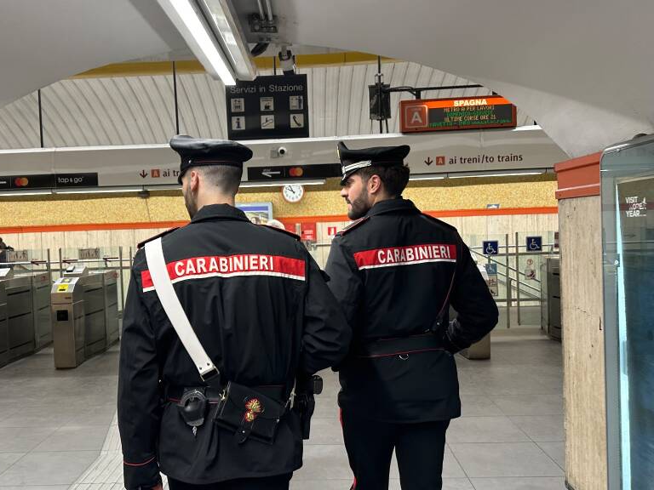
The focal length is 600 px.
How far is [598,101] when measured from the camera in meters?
2.77

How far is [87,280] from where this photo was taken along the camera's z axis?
330 inches

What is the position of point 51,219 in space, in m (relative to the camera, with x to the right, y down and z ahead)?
(-6.07, -0.55, 12.85)

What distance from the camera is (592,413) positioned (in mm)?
3068

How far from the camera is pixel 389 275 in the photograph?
2.40m

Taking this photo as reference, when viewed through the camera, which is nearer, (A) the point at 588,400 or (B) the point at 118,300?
(A) the point at 588,400

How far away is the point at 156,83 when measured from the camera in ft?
41.1

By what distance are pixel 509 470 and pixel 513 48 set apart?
8.55 feet

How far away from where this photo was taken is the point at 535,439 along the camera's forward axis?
4538 millimetres

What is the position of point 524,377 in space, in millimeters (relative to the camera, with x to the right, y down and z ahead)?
(2086, 1408, 6538)

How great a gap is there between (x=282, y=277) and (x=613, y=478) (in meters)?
1.46

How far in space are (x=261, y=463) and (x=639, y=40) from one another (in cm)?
203

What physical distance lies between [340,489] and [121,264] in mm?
7632

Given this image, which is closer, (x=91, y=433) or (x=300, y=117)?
(x=91, y=433)

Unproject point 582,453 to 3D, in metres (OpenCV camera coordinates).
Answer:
(1.32, 1.08, 3.21)

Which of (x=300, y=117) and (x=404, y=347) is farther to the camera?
(x=300, y=117)

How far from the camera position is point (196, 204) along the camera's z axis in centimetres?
192

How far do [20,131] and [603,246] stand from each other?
13.7 metres

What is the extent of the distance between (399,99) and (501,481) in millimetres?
10300

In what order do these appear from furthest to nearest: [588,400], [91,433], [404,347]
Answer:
[91,433], [588,400], [404,347]

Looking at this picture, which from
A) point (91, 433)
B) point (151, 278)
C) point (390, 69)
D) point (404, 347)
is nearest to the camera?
point (151, 278)

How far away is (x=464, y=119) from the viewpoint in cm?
711

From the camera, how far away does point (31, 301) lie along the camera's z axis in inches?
350
